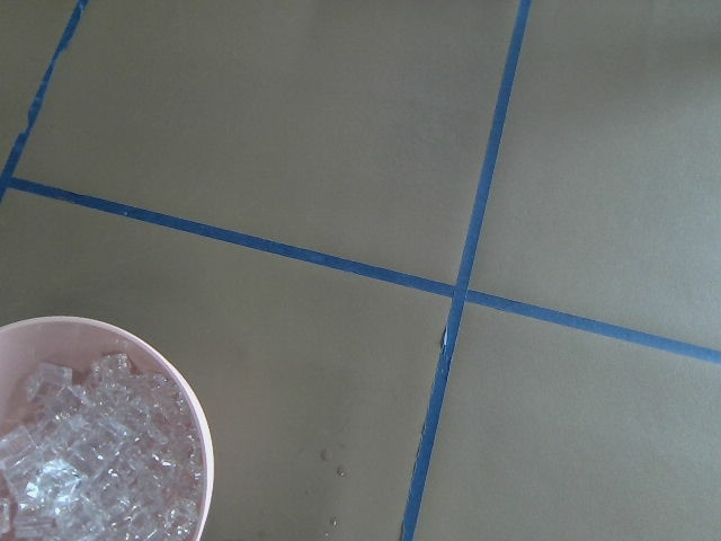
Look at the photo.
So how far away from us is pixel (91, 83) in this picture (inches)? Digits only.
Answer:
18.5
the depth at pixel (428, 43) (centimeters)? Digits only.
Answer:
47.7
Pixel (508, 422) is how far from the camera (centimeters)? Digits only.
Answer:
40.6
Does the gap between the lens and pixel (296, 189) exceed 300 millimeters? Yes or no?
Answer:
Yes
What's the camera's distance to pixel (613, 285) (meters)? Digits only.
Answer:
0.429
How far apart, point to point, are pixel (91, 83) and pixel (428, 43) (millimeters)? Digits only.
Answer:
308
